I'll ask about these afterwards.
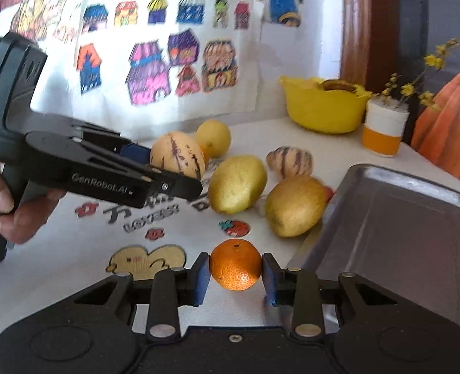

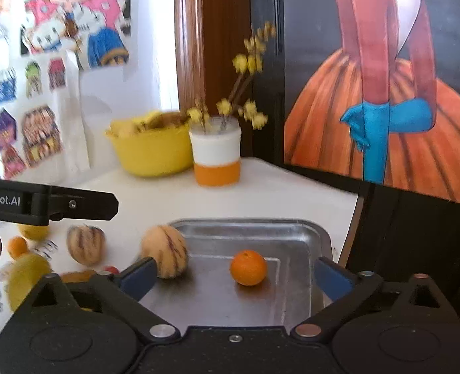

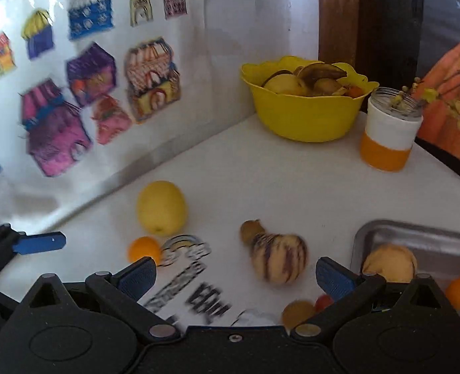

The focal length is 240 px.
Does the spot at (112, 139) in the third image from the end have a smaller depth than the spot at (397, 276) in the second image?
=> yes
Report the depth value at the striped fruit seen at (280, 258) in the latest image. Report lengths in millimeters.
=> 185 mm
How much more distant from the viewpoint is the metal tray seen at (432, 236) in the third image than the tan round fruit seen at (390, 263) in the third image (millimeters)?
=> 37 mm
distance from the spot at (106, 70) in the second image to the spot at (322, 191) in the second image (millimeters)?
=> 484 mm
